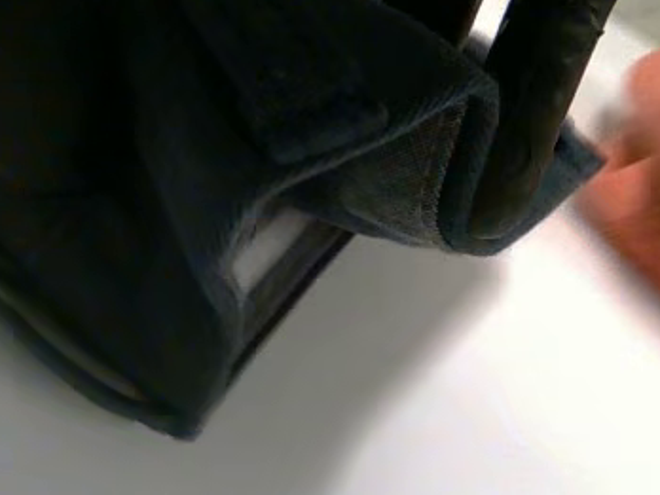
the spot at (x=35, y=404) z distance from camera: 124mm
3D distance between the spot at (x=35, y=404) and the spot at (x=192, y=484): 31mm
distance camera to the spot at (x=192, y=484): 131mm
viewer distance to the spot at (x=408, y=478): 159mm
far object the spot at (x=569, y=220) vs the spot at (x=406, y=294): The spot at (x=569, y=220)
